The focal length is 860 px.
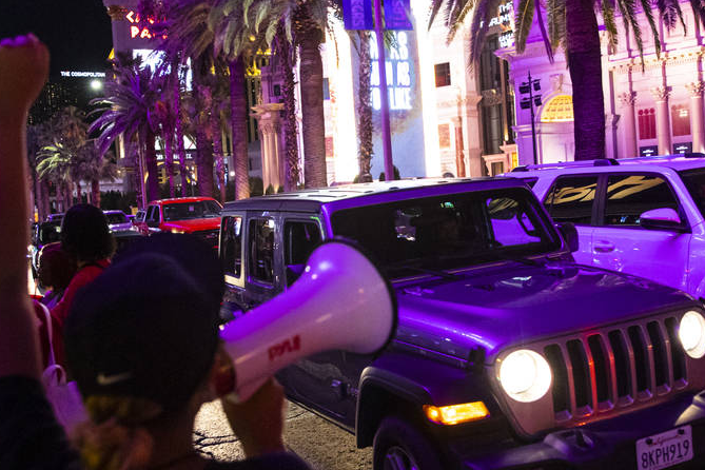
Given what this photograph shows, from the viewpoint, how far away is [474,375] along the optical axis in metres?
4.04

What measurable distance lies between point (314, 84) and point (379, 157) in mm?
26927

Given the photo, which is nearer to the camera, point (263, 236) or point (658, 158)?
point (263, 236)

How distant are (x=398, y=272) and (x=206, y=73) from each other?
33.7m

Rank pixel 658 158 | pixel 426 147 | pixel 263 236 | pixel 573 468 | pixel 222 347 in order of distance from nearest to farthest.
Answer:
pixel 222 347 → pixel 573 468 → pixel 263 236 → pixel 658 158 → pixel 426 147

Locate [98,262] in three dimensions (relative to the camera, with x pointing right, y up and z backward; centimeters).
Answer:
(-137, -15, -471)

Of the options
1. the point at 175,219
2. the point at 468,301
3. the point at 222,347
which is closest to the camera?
the point at 222,347

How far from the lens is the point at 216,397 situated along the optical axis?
57.1 inches

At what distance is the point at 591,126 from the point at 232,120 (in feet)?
62.8

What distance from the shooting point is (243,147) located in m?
36.1

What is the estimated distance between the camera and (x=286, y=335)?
160 centimetres

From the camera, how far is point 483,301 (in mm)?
4508

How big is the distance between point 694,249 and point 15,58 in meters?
6.29

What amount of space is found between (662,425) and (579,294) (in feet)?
2.60

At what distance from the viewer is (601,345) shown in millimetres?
4181

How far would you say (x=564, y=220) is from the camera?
8.08 metres

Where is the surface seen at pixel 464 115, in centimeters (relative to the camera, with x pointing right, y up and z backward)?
(662, 707, -5090)

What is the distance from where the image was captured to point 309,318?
1666mm

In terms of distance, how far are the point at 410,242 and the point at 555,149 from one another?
37305 mm

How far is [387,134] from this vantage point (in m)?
23.1

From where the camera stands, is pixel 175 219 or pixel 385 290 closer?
pixel 385 290

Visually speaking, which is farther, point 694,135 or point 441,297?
point 694,135

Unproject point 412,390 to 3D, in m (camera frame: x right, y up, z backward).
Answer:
(0.29, -0.74, -4.09)
